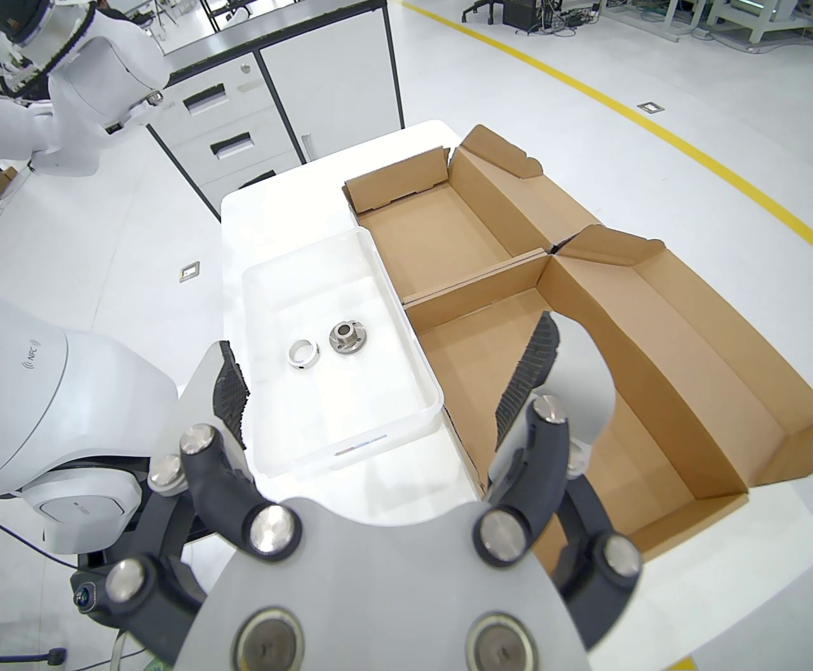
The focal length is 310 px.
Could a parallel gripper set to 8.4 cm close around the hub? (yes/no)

Yes.

